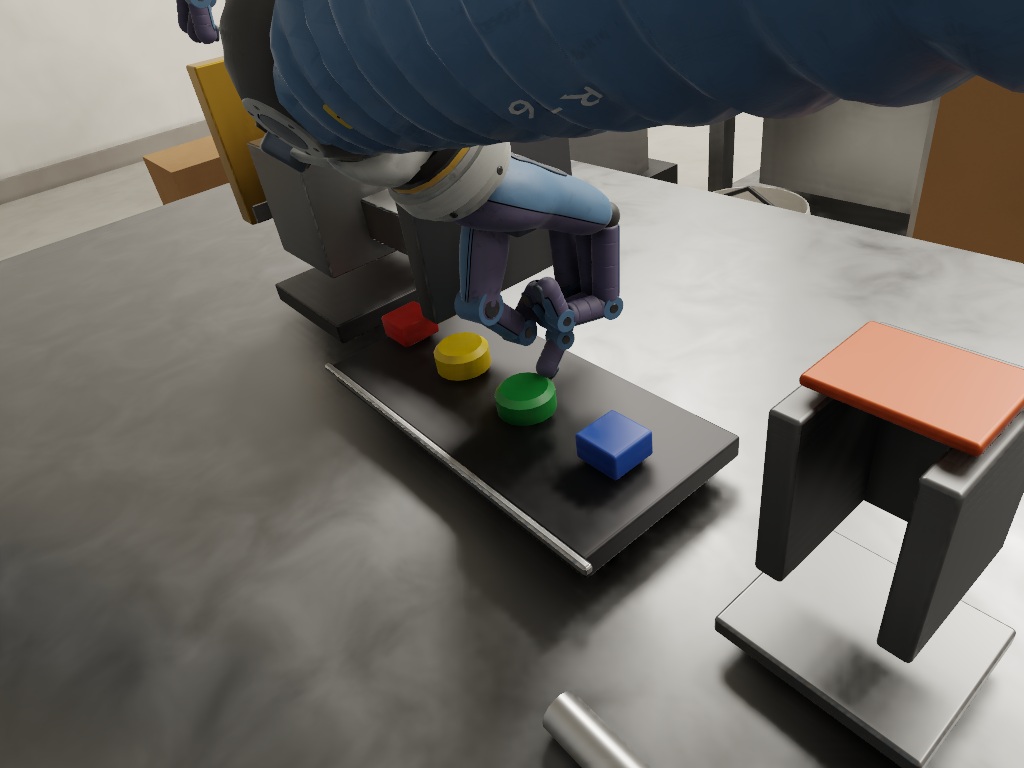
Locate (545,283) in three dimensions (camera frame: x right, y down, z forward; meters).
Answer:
(0.019, -0.057, 0.401)

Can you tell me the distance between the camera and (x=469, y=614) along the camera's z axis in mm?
376

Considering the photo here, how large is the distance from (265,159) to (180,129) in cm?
509.3

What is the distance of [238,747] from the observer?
13.09 inches

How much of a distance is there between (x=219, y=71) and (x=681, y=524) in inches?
20.60

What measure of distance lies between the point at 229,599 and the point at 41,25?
5252 mm

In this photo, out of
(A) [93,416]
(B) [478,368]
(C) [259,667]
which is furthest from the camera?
(A) [93,416]

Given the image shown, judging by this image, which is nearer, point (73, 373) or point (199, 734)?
point (199, 734)

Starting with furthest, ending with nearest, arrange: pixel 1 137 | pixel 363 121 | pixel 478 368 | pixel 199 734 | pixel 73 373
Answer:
pixel 1 137
pixel 73 373
pixel 478 368
pixel 199 734
pixel 363 121

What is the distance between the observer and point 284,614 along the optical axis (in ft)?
1.289

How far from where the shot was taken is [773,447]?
256 millimetres

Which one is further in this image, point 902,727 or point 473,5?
point 902,727

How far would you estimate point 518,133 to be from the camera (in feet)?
0.604

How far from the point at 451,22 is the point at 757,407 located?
1.289 ft

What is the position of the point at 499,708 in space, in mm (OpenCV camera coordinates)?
(-6, 152, 331)

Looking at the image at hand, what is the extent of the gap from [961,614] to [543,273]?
46.2 cm

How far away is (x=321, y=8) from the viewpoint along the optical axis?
0.613 ft

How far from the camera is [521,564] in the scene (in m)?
0.399

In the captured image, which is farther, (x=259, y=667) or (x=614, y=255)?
(x=614, y=255)

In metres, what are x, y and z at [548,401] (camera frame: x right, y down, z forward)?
(0.023, 0.011, 0.450)

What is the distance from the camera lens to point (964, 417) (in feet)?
0.721

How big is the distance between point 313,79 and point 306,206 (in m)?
0.364

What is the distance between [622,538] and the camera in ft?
1.228
